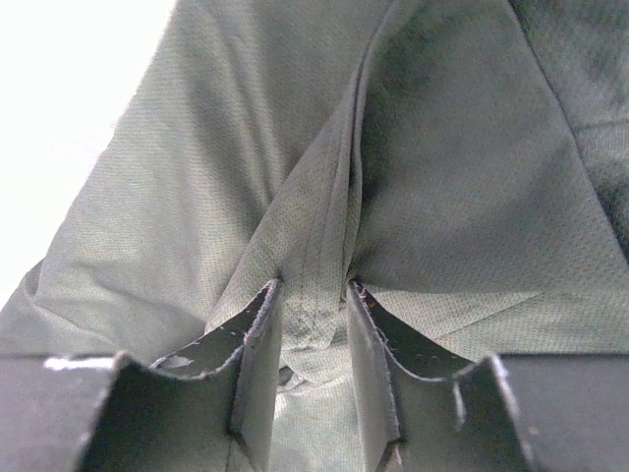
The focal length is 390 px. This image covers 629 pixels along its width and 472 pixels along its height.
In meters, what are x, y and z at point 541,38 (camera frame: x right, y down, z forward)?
(0.057, -0.052, 0.098)

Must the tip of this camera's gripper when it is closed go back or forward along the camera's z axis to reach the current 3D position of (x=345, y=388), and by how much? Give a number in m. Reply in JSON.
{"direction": "forward", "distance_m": 0.047}

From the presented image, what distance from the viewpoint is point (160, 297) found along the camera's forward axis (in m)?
0.196

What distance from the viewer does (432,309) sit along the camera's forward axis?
0.151 meters

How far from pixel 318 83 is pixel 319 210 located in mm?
44

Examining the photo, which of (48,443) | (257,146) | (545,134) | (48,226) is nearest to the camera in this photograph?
(48,443)

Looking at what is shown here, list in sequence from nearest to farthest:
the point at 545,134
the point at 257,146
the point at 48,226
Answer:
the point at 545,134 → the point at 257,146 → the point at 48,226

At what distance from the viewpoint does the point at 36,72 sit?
0.525ft

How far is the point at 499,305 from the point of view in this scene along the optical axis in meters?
0.142

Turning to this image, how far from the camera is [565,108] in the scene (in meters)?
0.104

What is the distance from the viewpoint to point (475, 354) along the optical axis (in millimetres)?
157

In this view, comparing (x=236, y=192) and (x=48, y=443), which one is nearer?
(x=48, y=443)

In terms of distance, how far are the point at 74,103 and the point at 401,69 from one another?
5.41 inches

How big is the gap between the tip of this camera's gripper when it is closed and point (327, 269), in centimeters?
1.0

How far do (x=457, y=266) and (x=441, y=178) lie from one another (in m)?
0.032

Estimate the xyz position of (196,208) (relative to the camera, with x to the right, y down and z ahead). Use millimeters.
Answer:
(-49, -13, 155)

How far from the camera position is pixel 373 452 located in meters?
0.089

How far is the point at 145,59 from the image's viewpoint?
139 millimetres

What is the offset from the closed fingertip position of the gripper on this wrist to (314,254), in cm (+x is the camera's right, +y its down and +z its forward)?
(0.0, -1.4, 0.1)

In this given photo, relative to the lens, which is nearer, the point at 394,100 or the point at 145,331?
the point at 394,100

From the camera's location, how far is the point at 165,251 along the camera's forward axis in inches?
6.93

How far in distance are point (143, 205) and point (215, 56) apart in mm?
74

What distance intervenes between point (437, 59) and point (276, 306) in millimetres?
91

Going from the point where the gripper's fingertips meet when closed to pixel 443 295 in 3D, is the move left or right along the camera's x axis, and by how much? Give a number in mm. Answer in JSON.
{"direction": "right", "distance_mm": 49}

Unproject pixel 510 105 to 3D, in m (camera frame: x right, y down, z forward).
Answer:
(0.055, -0.039, 0.110)

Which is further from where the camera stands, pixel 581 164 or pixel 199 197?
pixel 199 197

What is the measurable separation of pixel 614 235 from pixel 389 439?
9.8cm
